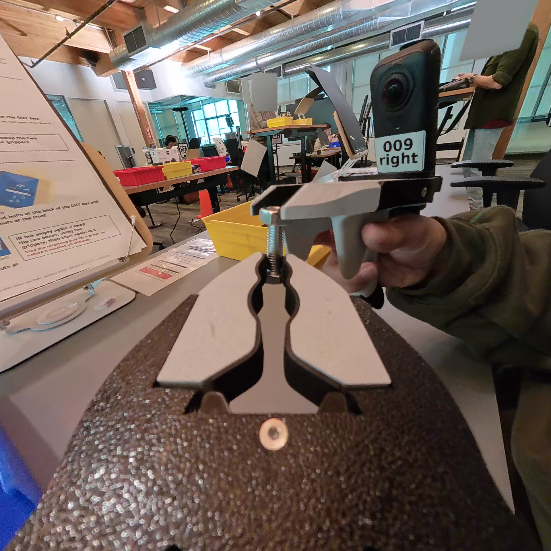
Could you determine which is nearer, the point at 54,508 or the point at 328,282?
the point at 54,508

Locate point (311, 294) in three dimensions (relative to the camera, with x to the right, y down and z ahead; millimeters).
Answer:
(15, 8, 95)

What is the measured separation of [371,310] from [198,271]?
51.7 centimetres

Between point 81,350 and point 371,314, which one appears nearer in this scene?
point 371,314

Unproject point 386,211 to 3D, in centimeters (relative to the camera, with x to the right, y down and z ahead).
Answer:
(7.5, -4.3, 15.5)

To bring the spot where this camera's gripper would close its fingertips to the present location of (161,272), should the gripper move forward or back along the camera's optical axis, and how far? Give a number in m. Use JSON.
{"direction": "forward", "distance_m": 0.420}

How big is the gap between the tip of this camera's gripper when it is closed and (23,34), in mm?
7617

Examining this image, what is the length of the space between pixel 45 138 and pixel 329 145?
5.156 meters

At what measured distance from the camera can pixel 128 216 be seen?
424 mm

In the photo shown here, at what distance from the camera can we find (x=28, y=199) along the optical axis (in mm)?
336

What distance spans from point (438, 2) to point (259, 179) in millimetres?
4437

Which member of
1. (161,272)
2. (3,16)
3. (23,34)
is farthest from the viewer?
(23,34)

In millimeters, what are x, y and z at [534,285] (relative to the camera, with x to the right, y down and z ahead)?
(219, 9, 196)

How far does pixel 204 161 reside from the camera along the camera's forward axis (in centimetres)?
218.0

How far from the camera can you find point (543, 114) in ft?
14.753

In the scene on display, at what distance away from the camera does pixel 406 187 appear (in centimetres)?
13.2

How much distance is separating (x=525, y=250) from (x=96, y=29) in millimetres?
8077

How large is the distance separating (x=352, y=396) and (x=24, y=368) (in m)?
0.485

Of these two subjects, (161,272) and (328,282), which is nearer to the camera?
(328,282)

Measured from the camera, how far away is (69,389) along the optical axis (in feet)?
0.975

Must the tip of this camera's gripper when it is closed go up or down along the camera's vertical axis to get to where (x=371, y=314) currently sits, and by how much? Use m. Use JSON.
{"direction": "down", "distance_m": 0.025}

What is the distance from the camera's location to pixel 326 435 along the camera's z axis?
0.160ft

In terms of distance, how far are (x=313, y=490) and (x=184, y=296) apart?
0.465 meters

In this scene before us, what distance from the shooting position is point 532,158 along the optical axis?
4.615 meters

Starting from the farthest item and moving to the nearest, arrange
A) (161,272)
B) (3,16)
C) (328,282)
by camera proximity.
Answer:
(3,16), (161,272), (328,282)

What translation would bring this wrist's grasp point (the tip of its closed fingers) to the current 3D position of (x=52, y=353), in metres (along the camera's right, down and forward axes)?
(-0.346, 0.131, 0.216)

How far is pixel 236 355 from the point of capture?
2.74 inches
